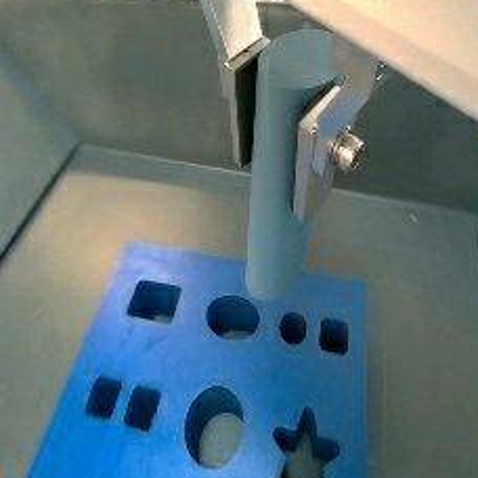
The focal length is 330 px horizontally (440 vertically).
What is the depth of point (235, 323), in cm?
30.4
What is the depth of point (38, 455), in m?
0.23
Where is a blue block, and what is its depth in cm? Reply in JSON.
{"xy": [158, 361], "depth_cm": 25.7}
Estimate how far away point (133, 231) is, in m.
0.39
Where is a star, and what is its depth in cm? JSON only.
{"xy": [307, 451], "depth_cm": 24.6}
